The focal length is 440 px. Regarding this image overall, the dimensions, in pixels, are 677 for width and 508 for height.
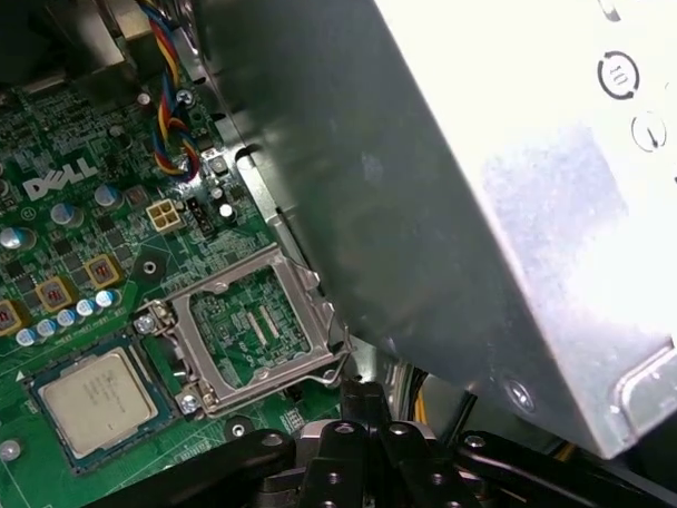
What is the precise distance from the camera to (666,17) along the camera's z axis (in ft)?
0.19

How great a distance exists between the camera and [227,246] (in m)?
0.18

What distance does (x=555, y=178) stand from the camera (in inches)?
2.10

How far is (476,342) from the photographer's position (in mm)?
72

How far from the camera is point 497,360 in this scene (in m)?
0.07

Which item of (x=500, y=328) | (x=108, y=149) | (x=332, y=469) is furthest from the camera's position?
(x=108, y=149)

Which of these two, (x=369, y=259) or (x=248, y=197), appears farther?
(x=248, y=197)

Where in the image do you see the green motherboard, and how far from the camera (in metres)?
(56,224), 0.171 metres

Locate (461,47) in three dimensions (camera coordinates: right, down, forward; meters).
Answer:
(0.015, -0.024, 0.052)

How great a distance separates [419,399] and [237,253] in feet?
0.31

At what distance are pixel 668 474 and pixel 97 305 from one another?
26.2cm

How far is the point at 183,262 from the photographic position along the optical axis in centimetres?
18.0

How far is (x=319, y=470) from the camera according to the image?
0.295ft

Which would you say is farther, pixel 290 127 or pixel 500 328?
pixel 290 127

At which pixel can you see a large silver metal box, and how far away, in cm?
(489, 184), 5.2 cm

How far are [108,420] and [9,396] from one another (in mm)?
38

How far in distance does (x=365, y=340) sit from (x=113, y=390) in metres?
0.10

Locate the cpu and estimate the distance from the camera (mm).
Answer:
(96, 399), 165 mm

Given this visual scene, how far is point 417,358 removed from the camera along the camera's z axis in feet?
0.36

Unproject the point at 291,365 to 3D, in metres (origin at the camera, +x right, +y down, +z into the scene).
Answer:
(-0.020, 0.047, 0.185)
